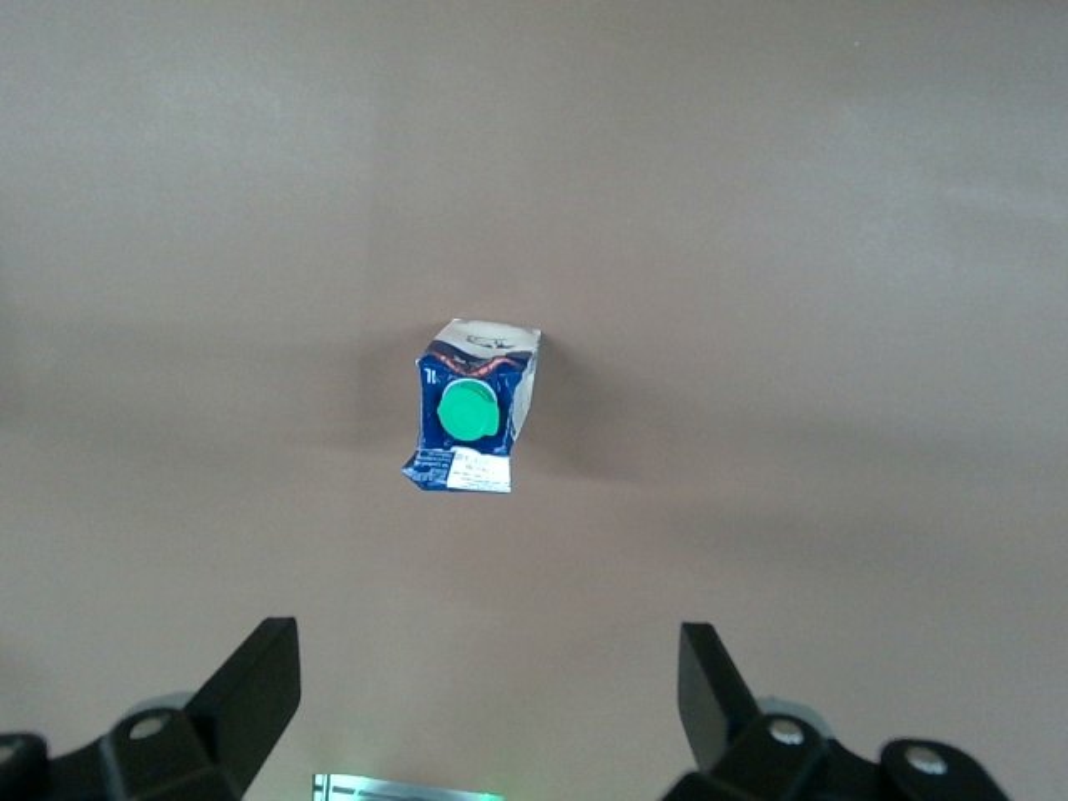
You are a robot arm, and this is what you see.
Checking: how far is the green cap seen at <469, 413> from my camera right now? 0.354 m.
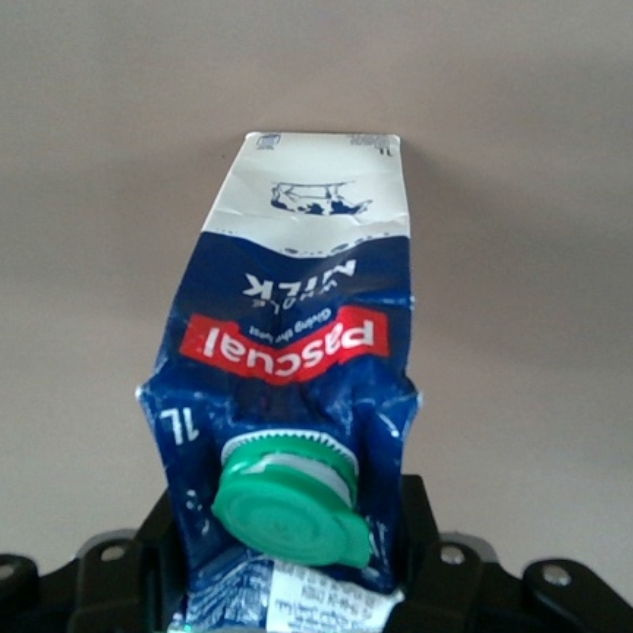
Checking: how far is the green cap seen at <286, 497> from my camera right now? 0.111 m.
